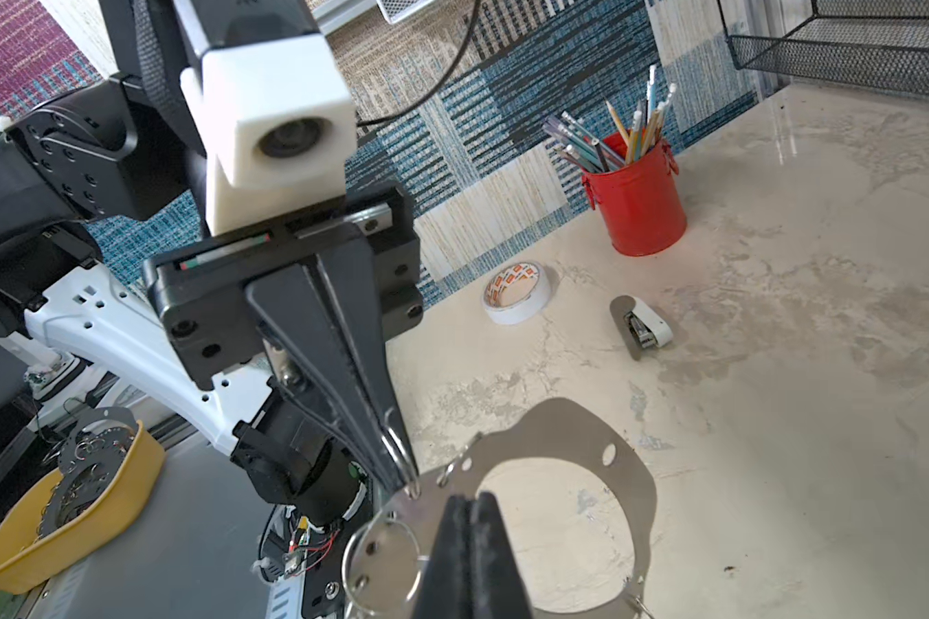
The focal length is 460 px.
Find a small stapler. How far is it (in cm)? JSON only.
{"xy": [644, 331], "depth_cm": 44.8}
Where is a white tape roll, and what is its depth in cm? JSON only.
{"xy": [516, 294], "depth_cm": 59.4}
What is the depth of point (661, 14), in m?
0.68
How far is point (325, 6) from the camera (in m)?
0.57
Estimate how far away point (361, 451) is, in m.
0.15
